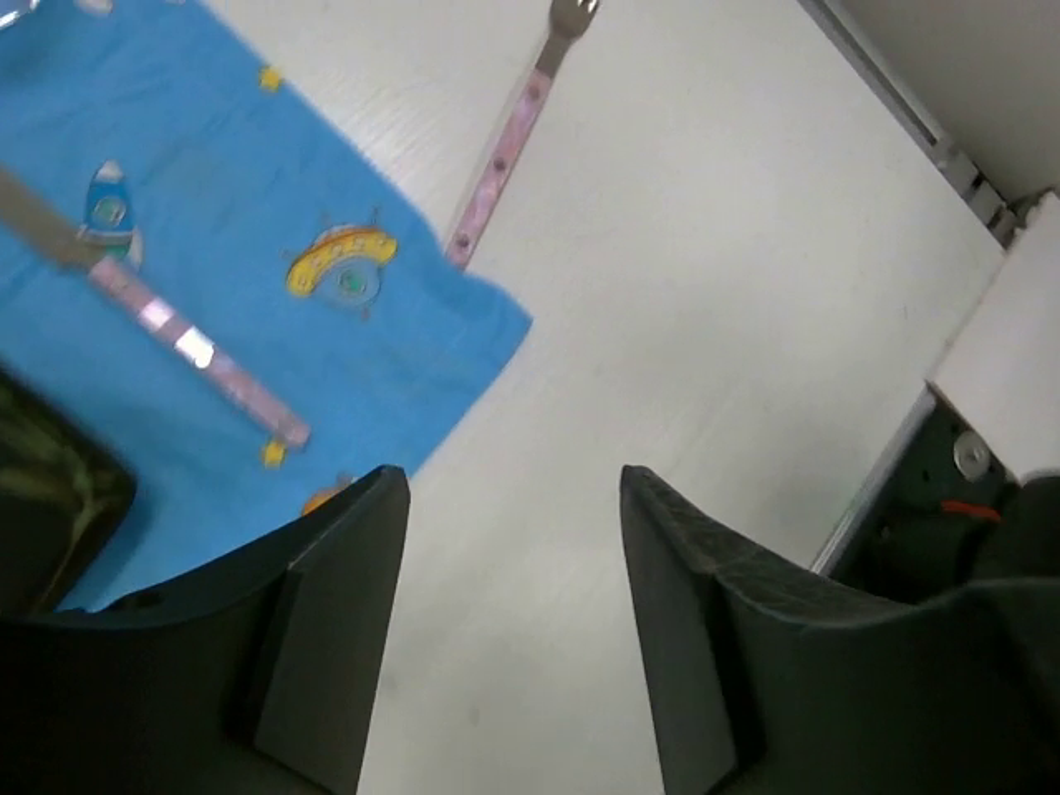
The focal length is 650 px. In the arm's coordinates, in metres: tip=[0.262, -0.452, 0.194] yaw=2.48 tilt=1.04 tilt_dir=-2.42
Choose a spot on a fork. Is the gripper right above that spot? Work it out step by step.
Fork: pixel (565, 28)
Where the gripper would land: (415, 481)
Offset right in the picture: about 0.074 m
Offset up in the picture: about 0.240 m
Picture right, in the arm's axes = (cos(yaw), sin(yaw)) = (cos(2.48), sin(2.48)) = (-0.789, 0.614)
Picture up, in the arm's axes = (-sin(yaw), cos(yaw)) = (-0.614, -0.789)
Move = offset right * picture right + offset up * picture up = 0.074 * (-0.789, 0.614) + 0.240 * (-0.614, -0.789) = (-0.206, -0.144) m
Goal = tip + move = (0.262, -0.452) + (-0.206, -0.144) = (0.056, -0.596) m
Distance to move = sqrt((-0.206)^2 + (-0.144)^2) = 0.251 m
Lined up (within 0.02 m)? 0.251 >= 0.02, so no
